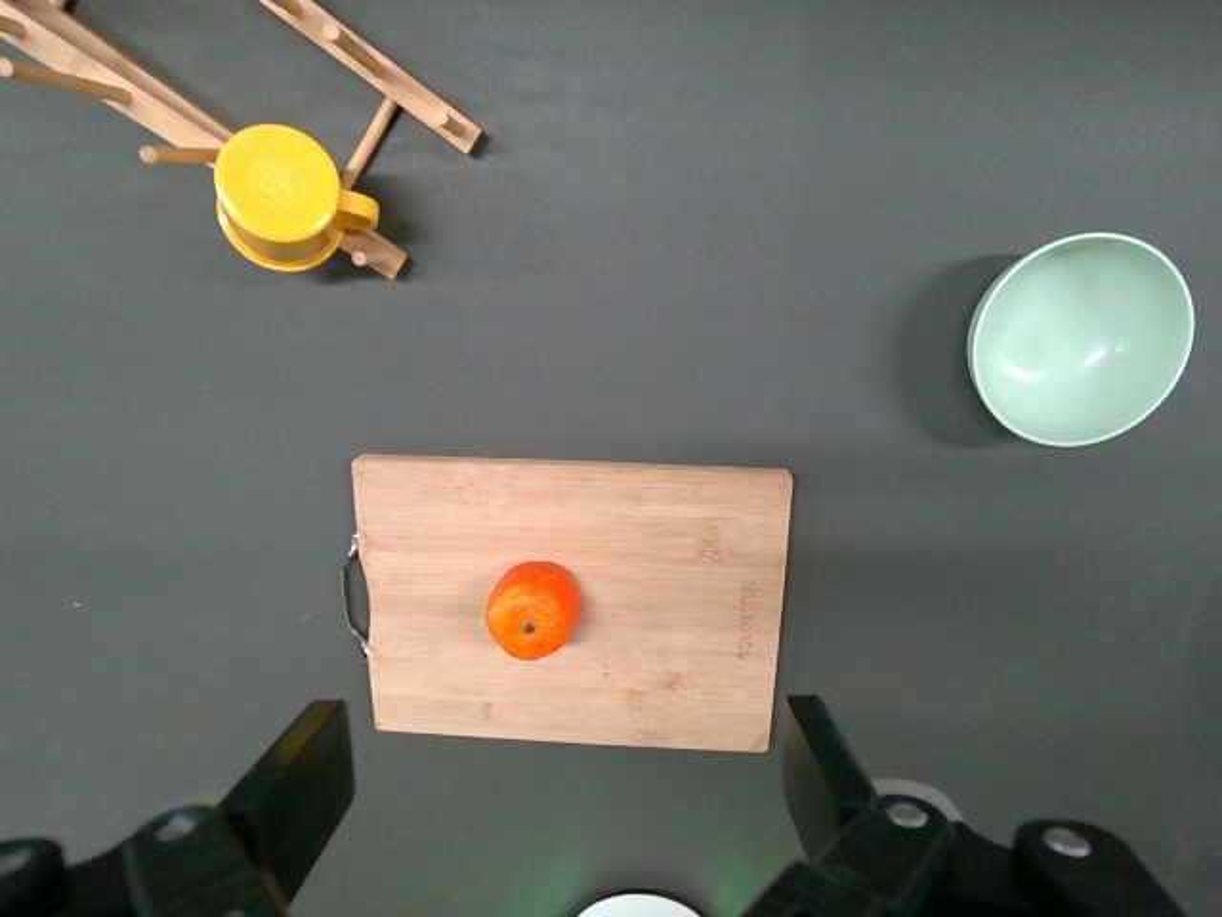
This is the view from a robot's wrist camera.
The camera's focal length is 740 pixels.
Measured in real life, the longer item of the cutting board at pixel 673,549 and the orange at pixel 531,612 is the cutting board.
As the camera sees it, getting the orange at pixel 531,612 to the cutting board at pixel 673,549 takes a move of 103 millimeters to the right, 41 millimeters up and 38 millimeters forward.
